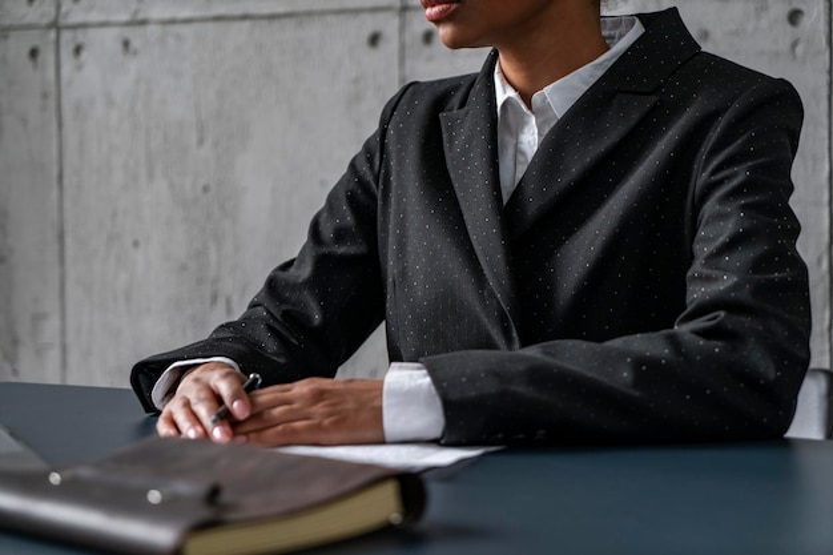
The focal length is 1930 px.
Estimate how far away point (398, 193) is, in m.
2.11
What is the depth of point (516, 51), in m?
2.10
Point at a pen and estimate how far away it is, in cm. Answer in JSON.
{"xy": [246, 387], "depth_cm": 183.9}
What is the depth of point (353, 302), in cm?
213.0
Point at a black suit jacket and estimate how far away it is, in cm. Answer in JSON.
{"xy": [563, 260], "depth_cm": 194.8}
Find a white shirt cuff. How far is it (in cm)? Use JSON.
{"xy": [174, 377], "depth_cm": 185.4}
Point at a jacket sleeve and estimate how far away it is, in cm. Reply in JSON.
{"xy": [704, 341], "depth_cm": 168.2}
